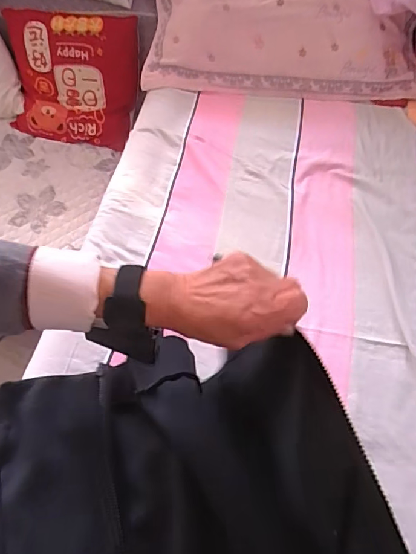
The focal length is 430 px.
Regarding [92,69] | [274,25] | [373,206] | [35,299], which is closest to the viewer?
[35,299]

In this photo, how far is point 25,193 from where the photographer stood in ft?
3.58

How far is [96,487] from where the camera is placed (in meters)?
0.56

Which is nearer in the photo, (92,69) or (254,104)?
(254,104)

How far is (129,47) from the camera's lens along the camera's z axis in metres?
1.04

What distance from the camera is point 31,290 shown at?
1.102 feet

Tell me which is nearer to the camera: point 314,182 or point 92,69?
point 314,182

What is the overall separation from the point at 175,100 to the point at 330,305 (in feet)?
1.91

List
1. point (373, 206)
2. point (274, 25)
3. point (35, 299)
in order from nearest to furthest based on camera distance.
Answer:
1. point (35, 299)
2. point (373, 206)
3. point (274, 25)

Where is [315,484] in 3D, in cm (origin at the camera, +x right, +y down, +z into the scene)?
(11.8, 22.9, 49.8)

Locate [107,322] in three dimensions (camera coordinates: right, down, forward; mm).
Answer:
(-94, 42, 401)

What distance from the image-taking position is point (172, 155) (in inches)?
33.97

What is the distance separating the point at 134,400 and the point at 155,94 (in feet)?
2.30

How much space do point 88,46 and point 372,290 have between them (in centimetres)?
89.5

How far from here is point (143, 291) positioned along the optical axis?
0.37 m

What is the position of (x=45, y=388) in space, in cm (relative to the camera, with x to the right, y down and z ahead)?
(-23.5, 15.9, 61.9)

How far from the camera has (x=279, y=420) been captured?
52.0cm

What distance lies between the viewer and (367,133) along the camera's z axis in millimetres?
873

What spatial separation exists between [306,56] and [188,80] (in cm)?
26.8

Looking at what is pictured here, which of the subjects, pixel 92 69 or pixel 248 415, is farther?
pixel 92 69

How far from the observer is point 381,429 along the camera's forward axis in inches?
24.10

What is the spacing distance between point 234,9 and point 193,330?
0.80 metres

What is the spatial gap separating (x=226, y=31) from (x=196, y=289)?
748 millimetres
